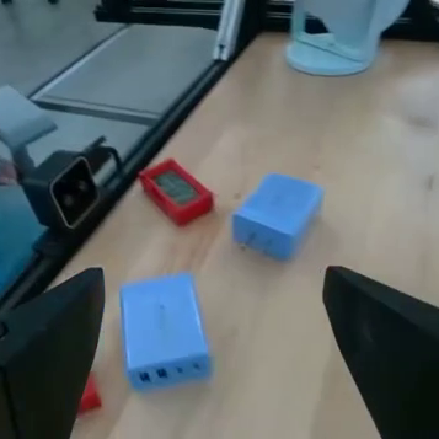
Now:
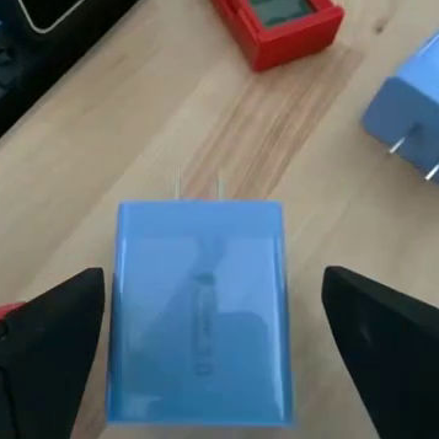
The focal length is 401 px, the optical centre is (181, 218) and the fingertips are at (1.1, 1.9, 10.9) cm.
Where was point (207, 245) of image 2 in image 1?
[160, 295]
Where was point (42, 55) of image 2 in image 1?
[70, 239]
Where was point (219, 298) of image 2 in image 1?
[168, 312]
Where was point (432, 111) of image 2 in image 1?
[256, 225]
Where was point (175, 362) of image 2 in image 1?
[152, 338]
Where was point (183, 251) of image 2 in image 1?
[150, 298]
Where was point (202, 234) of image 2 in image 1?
[157, 291]
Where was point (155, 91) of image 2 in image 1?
[130, 244]
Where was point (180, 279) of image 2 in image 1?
[150, 309]
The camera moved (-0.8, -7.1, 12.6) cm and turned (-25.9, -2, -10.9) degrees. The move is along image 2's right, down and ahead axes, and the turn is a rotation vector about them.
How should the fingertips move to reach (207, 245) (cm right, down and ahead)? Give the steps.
In image 1: (160, 295)
Lens distortion: small
Corrected for the turn = (160, 295) rotated by (25.9, 2, 10.9) degrees = (177, 107)
Disparity in y = 107 - 245 = -138 px
Pixels from centre = 107 - 218 = -111 px
Depth = (focal length · move down - pixels from centre · move ahead) / disparity = (401 · (-7.1) - (-111) · 12.6) / (-138) = (-2847.1 - (-1398.6)) / (-138) = -1448.5 / (-138) = 10.5 cm
Right of the camera = (x - centre x) · depth / focal length = (207 - 181) · 10.5 / 401 = 0.7 cm
Down from the camera = (y - centre y) · depth / focal length = (245 - 218) · 10.5 / 401 = 0.7 cm
From the fingertips = (right, down, depth) - fingertips = (0.7, 0.7, 10.5) - (1.1, 1.9, 10.9) = (-0.4, -1.2, -0.4) cm
Between the fingers? maybe
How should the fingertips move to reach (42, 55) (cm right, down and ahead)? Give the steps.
In image 1: (70, 239)
Lens distortion: small
Corrected for the turn = (70, 239) rotated by (25.9, 2, 10.9) degrees = (92, 27)
Disparity in x = 92 - 42 = 50 px
Pixels from centre = 92 - 181 = -89 px
Depth = (focal length · move right - pixels from centre · move ahead) / disparity = (401 · (-0.8) - (-89) · 12.6) / 50 = (-320.8 - (-1121.4)) / 50 = 800.6 / 50 = 16.0 cm
Right of the camera = (x - centre x) · depth / focal length = (42 - 181) · 16.0 / 401 = -5.5 cm
Down from the camera = (y - centre y) · depth / focal length = (55 - 218) · 16.0 / 401 = -6.5 cm
From the fingertips = (right, down, depth) - fingertips = (-5.5, -6.5, 16.0) - (1.1, 1.9, 10.9) = (-6.6, -8.4, 5.1) cm
Between the fingers? no
